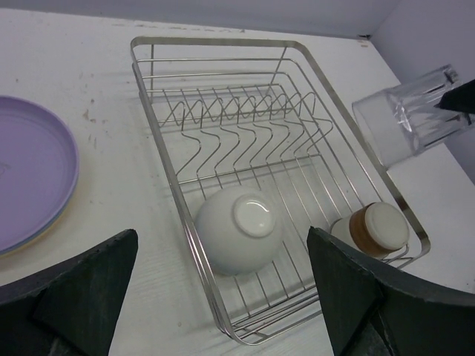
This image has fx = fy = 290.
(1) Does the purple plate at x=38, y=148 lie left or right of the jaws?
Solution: left
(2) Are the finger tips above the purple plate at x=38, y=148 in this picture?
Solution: no
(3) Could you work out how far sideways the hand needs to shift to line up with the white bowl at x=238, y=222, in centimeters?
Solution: 0.5 centimetres to the right
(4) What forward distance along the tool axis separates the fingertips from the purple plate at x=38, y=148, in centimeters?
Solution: approximately 18.4 centimetres
